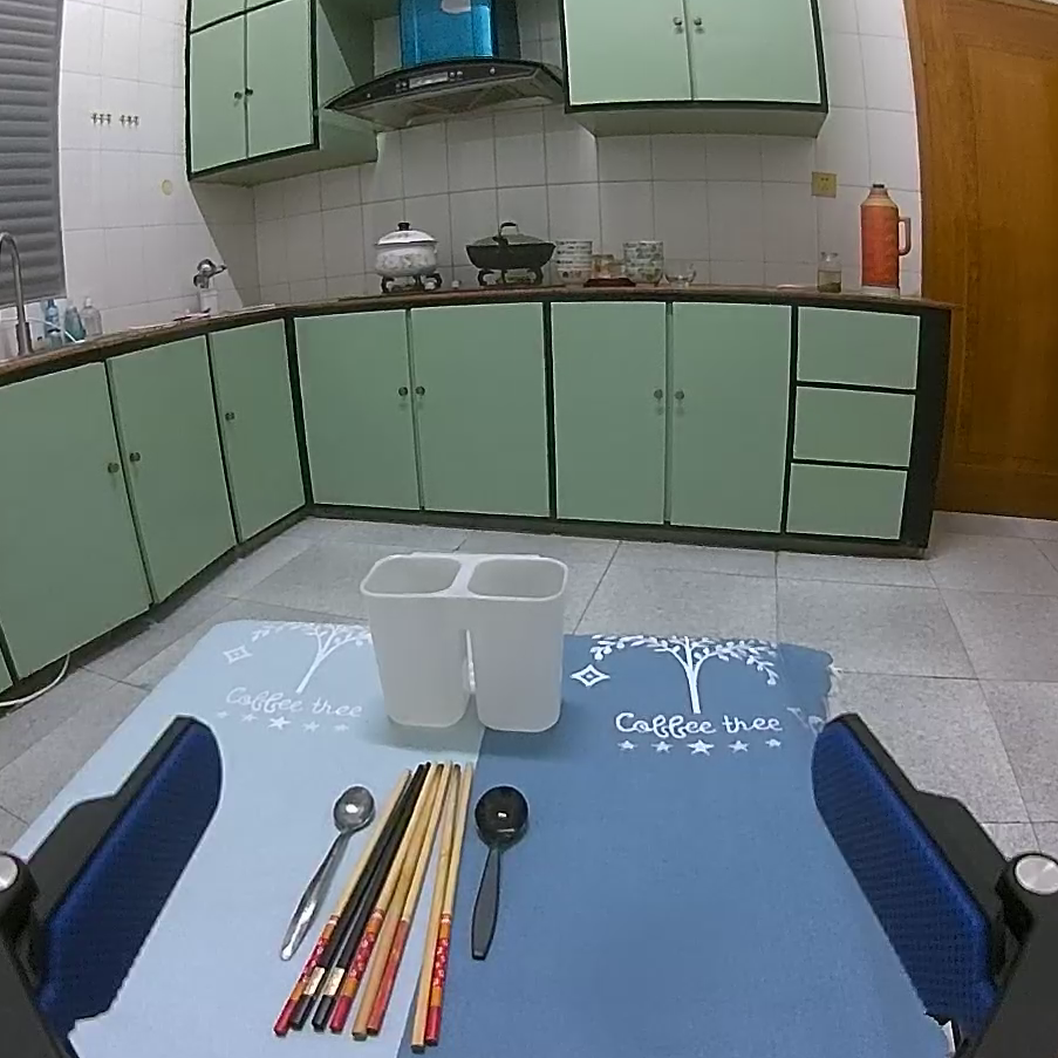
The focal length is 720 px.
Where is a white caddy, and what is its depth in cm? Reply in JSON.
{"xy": [466, 656], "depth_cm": 55.2}
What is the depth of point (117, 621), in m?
1.703
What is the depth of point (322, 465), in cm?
255.1
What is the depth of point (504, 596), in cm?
55.8
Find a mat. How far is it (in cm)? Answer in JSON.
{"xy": [693, 932], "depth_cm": 35.7}
